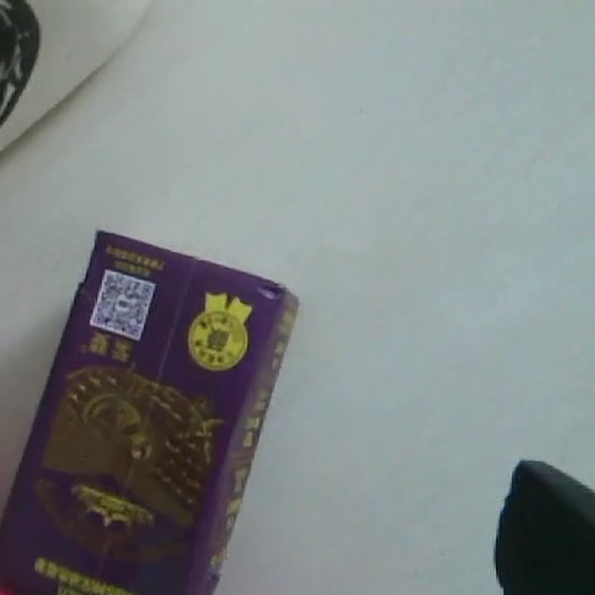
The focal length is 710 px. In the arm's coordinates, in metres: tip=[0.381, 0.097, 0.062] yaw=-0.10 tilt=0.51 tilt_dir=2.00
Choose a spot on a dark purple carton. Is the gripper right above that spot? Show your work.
Dark purple carton: at (147, 442)
Spot straight below the gripper: (288, 461)
Gap right in the picture ≈ -0.026 m
Gap up in the picture ≈ 0.006 m
Picture right, in the arm's axes = (cos(yaw), sin(yaw)) = (cos(-0.10), sin(-0.10)) = (0.995, -0.100)
Picture up, in the arm's axes = (-sin(yaw), cos(yaw)) = (0.100, 0.995)
Move = gap right * picture right + gap up * picture up = -0.026 * (0.995, -0.100) + 0.006 * (0.100, 0.995) = (-0.025, 0.009) m
New position = tip + move = (0.381, 0.097) + (-0.025, 0.009) = (0.356, 0.106) m
Distance to move = sqrt((-0.025)^2 + 0.009^2) = 0.027 m
Lined up (within 0.02 m)? 0.027 >= 0.02, so no
